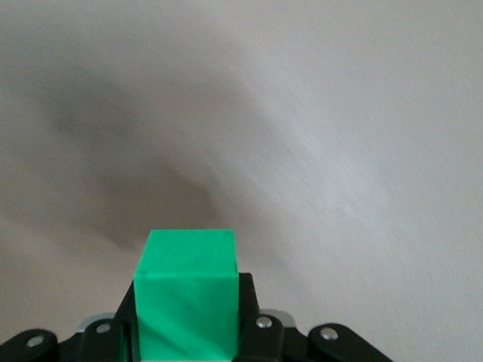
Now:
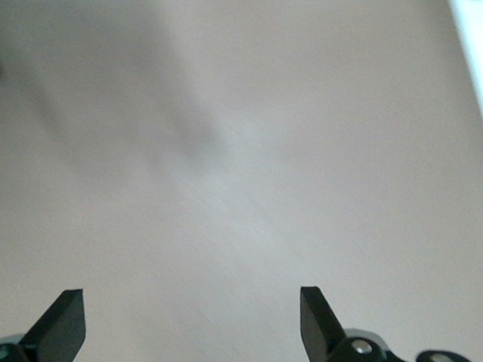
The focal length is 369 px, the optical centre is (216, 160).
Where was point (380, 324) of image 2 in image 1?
[472, 17]
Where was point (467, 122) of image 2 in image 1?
out of view
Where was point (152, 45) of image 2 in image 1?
out of view
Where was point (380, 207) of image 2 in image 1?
out of view
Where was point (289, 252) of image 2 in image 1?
out of view
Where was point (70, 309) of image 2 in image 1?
on the gripper
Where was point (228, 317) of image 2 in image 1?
[149, 79]
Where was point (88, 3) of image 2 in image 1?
out of view
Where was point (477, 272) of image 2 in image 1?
out of view
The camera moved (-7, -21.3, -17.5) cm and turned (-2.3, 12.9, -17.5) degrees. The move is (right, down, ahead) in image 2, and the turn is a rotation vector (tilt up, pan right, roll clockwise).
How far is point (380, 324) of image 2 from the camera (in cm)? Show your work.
Same point in image 1: (472, 17)
Lens distortion: small
Corrected for the turn = (472, 17) rotated by (2.3, -12.9, 17.5) degrees = (395, 82)
Parallax in y = 82 - 324 = -242 px
Pixels from centre = 82 - 160 = -78 px
Depth = (focal length · move down - pixels from centre · move ahead) / parallax = (369 · (-21.3) - (-78) · (-17.5)) / (-242) = (-7859.7 - 1365) / (-242) = -9224.7 / (-242) = 38.1 cm
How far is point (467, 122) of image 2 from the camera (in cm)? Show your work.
Same point in image 1: out of view, so can't triangulate
Estimated depth ≈ 33.9 cm
